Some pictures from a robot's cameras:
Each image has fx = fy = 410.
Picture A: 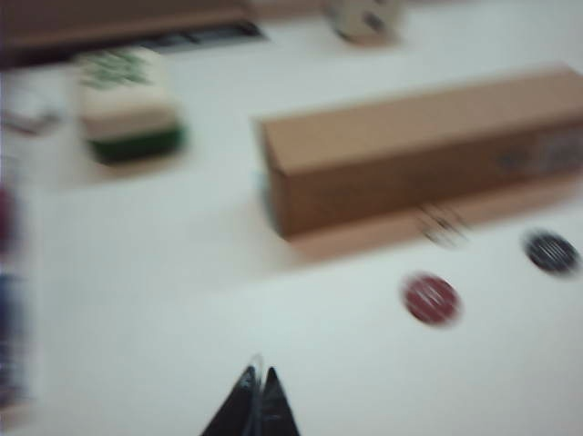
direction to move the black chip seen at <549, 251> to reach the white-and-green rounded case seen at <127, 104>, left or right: left
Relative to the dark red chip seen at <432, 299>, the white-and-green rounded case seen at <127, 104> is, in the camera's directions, 237 mm left, 153 mm up and 54 mm forward.
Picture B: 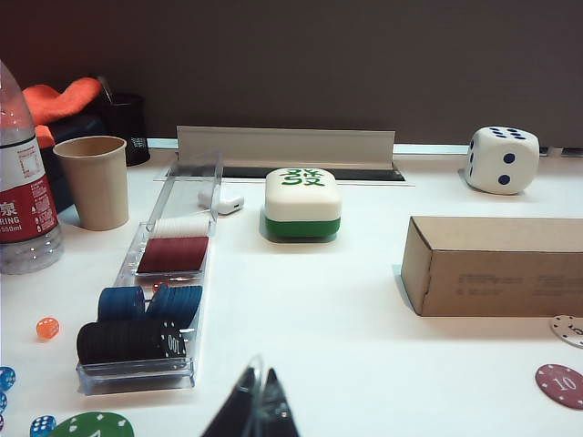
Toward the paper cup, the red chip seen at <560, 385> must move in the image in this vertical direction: up.
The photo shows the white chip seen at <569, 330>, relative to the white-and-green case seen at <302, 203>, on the right.
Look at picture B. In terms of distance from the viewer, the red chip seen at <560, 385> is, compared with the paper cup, closer.
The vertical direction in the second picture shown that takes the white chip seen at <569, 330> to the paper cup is up.
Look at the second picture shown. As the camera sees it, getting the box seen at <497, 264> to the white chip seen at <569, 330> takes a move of 66 mm right, 57 mm down and 9 mm forward.
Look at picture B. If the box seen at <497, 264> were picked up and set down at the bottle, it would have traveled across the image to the left.
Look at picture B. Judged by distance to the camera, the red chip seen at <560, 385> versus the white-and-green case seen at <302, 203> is closer.
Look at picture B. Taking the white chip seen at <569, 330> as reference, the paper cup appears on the left side in the photo.
